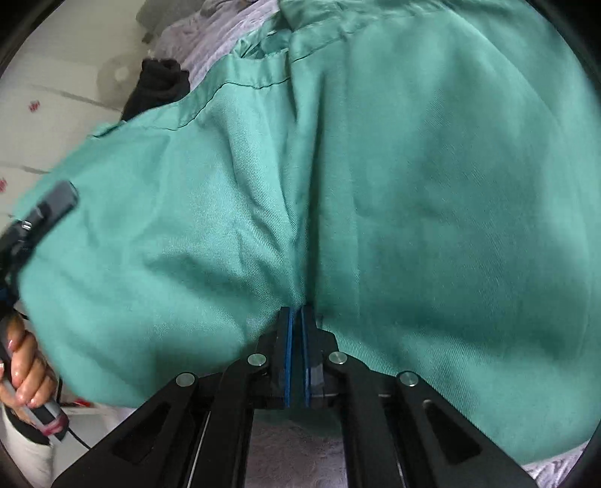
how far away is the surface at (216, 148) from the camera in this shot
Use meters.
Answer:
0.134 m
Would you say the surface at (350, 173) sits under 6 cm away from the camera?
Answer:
no
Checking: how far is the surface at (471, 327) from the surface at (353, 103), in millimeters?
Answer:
119 mm
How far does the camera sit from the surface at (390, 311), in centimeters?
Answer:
9.2 cm
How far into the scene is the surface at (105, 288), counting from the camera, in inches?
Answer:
4.5 in
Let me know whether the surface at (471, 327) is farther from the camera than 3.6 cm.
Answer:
yes
